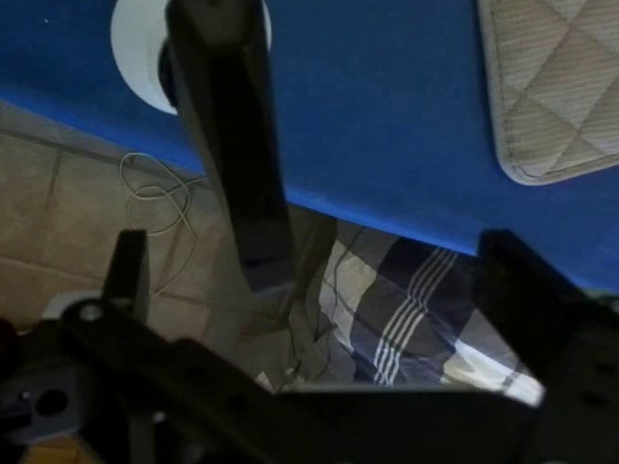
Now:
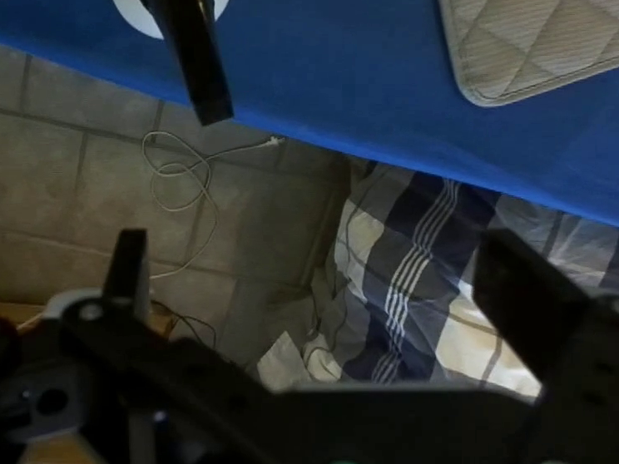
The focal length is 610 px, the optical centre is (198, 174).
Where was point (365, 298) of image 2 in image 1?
[352, 348]
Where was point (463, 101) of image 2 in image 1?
[503, 178]
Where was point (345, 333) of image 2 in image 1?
[327, 380]
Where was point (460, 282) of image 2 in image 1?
[457, 342]
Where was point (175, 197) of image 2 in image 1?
[152, 221]
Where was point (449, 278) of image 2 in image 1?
[446, 337]
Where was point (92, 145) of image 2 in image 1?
[66, 164]
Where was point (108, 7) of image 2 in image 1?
[107, 59]
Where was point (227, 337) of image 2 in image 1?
hidden
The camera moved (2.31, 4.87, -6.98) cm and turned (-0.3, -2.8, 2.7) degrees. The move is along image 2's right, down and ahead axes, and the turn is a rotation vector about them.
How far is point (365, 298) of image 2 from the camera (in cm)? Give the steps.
Same point in image 1: (352, 348)
Lens distortion: small
With the camera's turn undone = (352, 348) rotated by (0.3, 2.8, -2.7) degrees = (392, 339)
Parallax in y = 339 - 298 = 41 px
Pixels from centre = 339 - 174 = 165 px
Depth = (focal length * move down - pixels from centre * move ahead) / parallax = (610 * 4.87 - 165 * (-6.98)) / 41 = (2970.7 - (-1151.7)) / 41 = 4122.4 / 41 = 100.5 cm
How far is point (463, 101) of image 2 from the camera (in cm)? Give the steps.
Same point in image 1: (503, 178)
Lens distortion: small
With the camera's turn undone = (503, 178) rotated by (0.3, 2.8, -2.7) degrees = (541, 159)
Parallax in x = 541 - 463 = 78 px
Pixels from centre = 541 - 198 = 343 px
Depth = (focal length * move right - pixels from centre * move ahead) / parallax = (610 * 2.31 - 343 * (-6.98)) / 78 = (1409.1 - (-2394.14)) / 78 = 3803.24 / 78 = 48.8 cm
